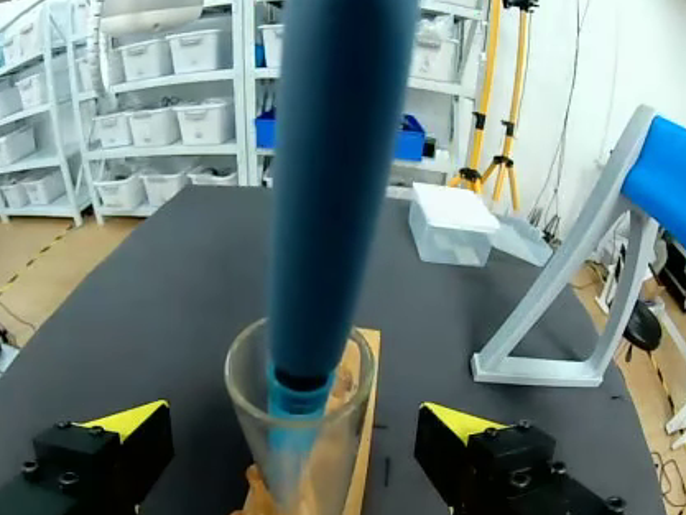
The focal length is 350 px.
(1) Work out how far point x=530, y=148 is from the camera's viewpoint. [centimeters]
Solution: 209.5
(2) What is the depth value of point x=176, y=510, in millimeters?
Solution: 169
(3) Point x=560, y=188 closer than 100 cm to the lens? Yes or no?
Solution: No.
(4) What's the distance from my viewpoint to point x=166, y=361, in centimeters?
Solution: 28.2
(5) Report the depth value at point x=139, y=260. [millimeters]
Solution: 414
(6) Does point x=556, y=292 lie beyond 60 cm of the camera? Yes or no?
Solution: No.
